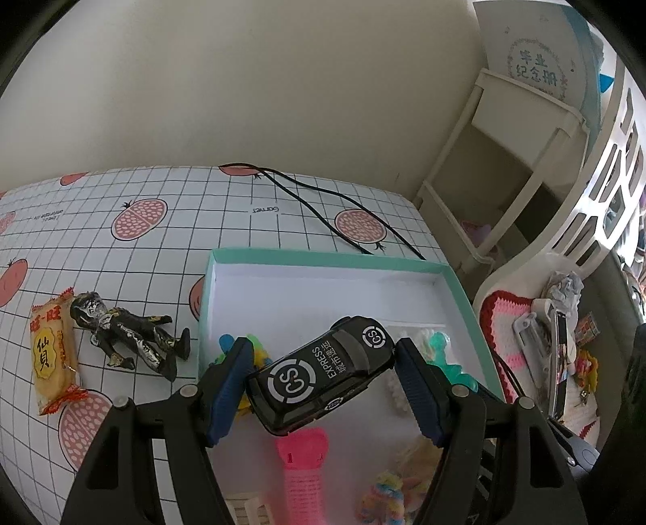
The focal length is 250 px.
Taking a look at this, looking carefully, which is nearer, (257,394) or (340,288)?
(257,394)

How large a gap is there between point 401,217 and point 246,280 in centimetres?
24.6

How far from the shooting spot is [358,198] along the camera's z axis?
0.337 metres

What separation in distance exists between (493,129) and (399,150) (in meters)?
0.185

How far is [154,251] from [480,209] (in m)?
0.652

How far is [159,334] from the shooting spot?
135mm

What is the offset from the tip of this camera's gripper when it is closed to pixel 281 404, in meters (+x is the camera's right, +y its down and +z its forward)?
(-0.015, 0.013, -0.045)

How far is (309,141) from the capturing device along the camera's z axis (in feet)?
1.232

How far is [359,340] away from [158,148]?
439 mm

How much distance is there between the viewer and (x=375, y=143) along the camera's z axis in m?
0.392

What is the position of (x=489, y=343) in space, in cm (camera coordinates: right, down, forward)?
(20.5, 7.9, 24.7)

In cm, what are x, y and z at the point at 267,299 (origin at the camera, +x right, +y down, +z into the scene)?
(-4.2, 1.7, 19.1)

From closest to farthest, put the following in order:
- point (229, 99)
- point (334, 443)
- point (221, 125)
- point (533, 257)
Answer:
1. point (334, 443)
2. point (533, 257)
3. point (229, 99)
4. point (221, 125)

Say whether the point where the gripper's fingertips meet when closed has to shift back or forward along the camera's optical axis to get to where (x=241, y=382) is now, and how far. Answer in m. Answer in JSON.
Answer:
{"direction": "back", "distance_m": 0.034}

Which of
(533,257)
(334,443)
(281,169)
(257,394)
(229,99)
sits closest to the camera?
(257,394)

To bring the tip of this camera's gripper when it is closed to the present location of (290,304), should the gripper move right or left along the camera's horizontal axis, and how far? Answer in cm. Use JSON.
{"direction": "left", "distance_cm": 2.4}

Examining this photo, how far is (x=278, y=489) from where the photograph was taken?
0.110 metres

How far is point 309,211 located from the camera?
11.27 inches

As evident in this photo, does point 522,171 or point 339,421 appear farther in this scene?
point 522,171

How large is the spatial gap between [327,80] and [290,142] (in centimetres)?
12.5

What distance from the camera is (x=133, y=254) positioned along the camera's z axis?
183 mm

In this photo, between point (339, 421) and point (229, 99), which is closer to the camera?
point (339, 421)

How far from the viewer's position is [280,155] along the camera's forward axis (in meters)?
0.387

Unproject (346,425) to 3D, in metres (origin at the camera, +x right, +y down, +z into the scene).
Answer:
(0.017, 0.100, 0.148)

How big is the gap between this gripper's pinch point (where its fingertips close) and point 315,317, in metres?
0.063

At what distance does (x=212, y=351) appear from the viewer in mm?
150

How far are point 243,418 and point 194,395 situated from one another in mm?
80
